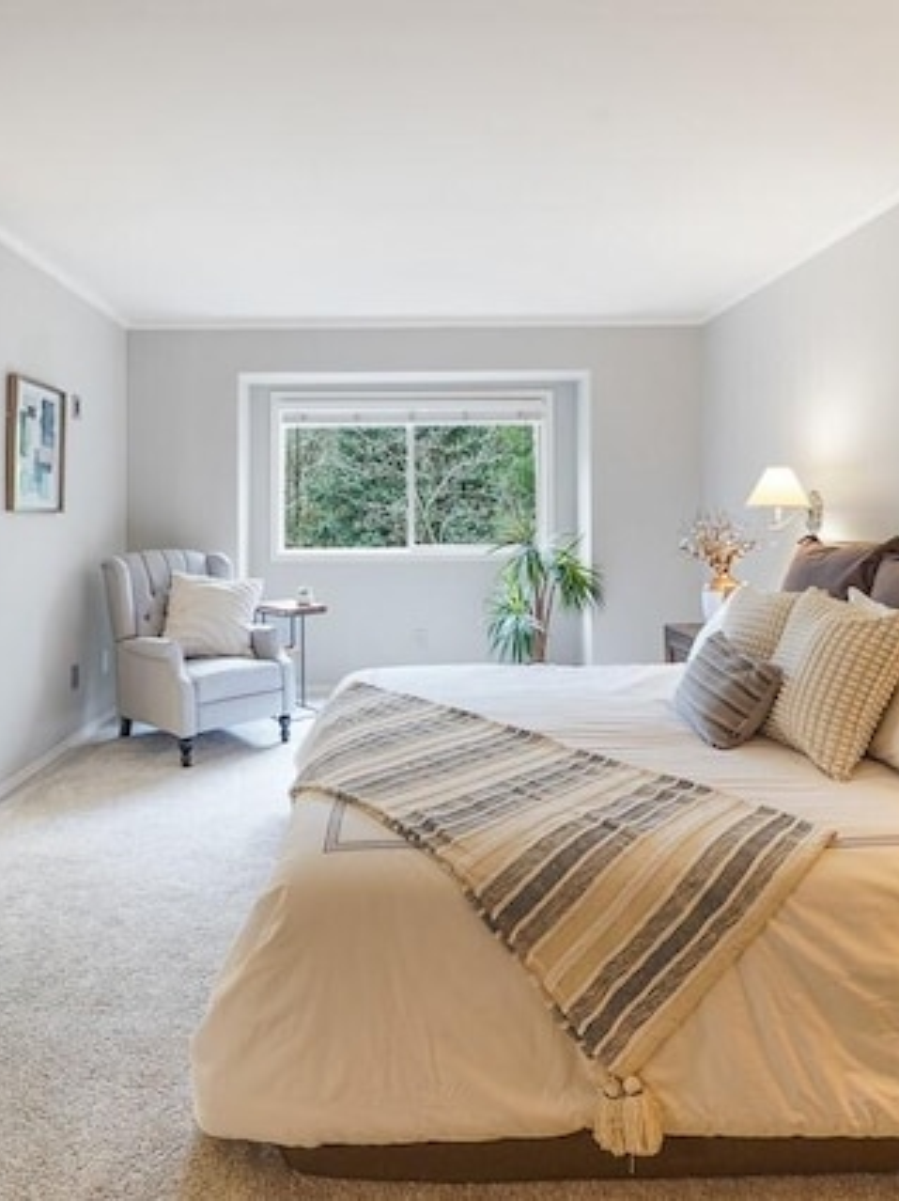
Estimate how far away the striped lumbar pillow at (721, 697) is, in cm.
224.8
